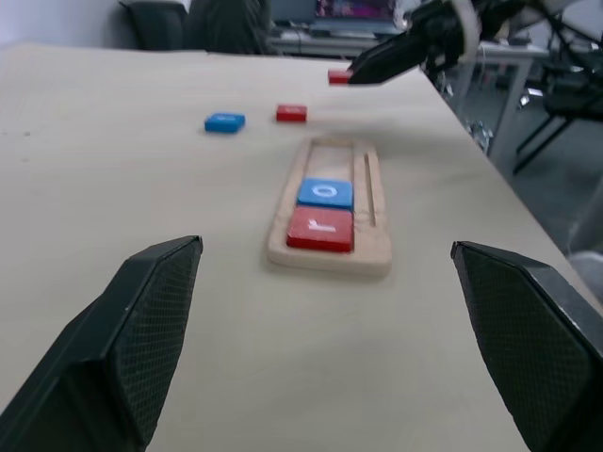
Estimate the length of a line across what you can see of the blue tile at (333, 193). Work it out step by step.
True size ≈ 2.9 cm
Edges: (299, 190), (352, 196)
Size in the image = sqrt((352 - 299)^2 + (196 - 190)^2) = 53 px
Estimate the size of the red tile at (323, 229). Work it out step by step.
True size ≈ 3.0 cm
Edges: (289, 226), (353, 232)
Size in the image = sqrt((353 - 289)^2 + (232 - 226)^2) = 64 px
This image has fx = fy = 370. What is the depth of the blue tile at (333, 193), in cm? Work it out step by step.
Depth = focal length * true size / size in the image = 370 * 2.9 / 53 = 20.2 cm
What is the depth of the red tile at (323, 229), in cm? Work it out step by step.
Depth = focal length * true size / size in the image = 370 * 3.0 / 64 = 17.3 cm
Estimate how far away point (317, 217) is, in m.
0.18
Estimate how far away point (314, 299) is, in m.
0.15
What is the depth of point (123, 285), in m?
0.07
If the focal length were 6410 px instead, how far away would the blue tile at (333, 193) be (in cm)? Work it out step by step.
Depth = focal length * true size / size in the image = 6410 * 2.9 / 53 = 350.7 cm
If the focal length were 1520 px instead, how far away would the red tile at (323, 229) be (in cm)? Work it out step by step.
Depth = focal length * true size / size in the image = 1520 * 3.0 / 64 = 71.2 cm
